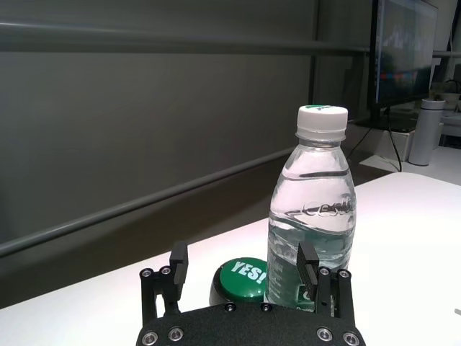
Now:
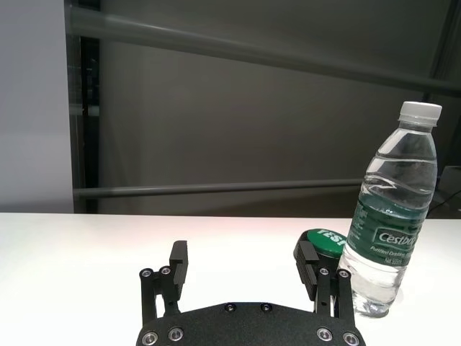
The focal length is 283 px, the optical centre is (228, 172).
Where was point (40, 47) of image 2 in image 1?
out of view
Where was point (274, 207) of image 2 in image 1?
[192, 204]
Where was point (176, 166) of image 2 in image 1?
[59, 192]
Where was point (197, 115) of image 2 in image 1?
[68, 125]
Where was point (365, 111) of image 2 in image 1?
[262, 82]
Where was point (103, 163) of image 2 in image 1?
out of view
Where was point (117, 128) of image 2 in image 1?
out of view
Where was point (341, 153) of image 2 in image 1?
[248, 131]
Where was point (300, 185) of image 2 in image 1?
[212, 179]
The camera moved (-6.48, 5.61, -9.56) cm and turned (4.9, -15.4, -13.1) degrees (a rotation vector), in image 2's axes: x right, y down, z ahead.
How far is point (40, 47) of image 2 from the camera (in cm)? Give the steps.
In image 1: out of view, so can't triangulate
Depth by eye ≈ 35.4 cm
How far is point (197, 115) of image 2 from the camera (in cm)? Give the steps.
In image 1: (68, 125)
Lens distortion: small
Without the rotation = (68, 125) rotated by (-4.9, 15.4, 13.1) degrees = (168, 130)
Disparity in x = 168 - 197 = -29 px
Pixels from centre = 168 - 228 = -60 px
Depth = (focal length · move right - pixels from centre · move ahead) / disparity = (283 · (-6.48) - (-60) · (-9.56)) / (-29) = (-1833.84 - 573.6) / (-29) = -2407.44 / (-29) = 83.0 cm
